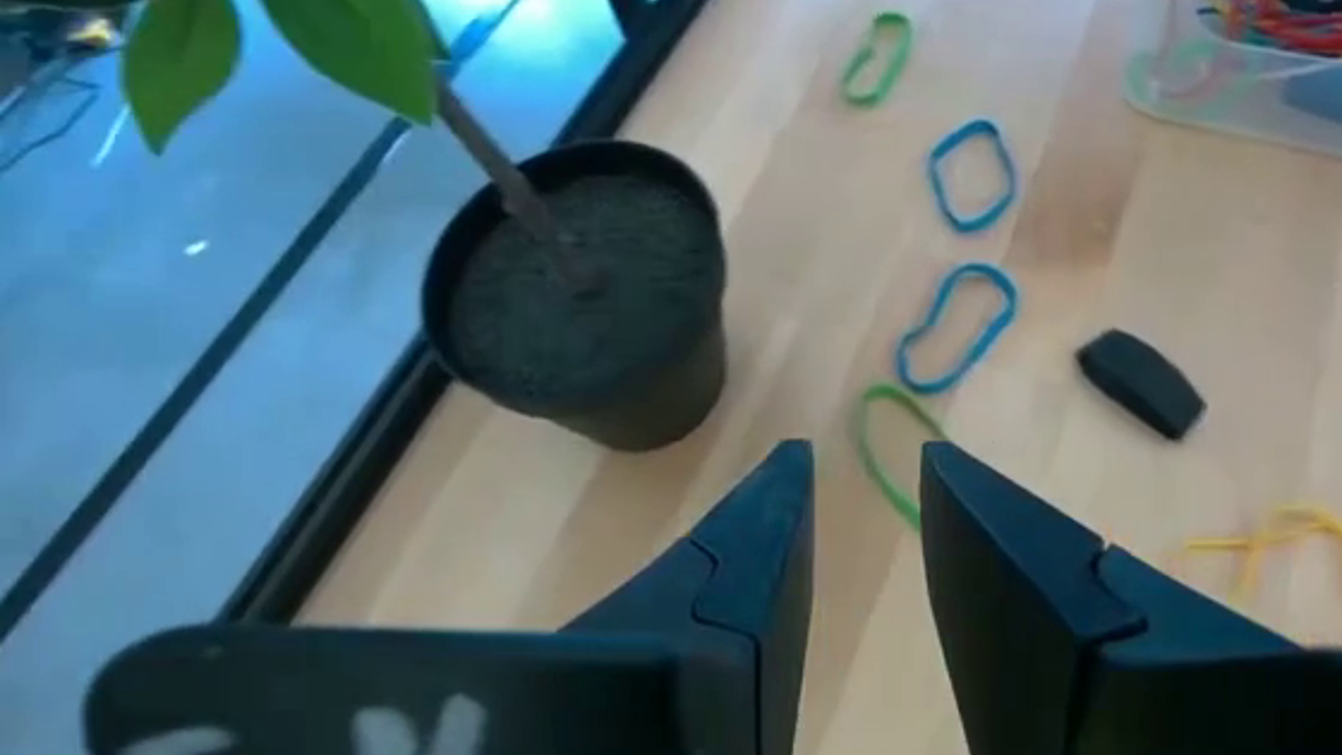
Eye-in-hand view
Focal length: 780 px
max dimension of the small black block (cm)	5
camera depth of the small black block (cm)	32
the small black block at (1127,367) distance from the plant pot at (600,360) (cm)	22
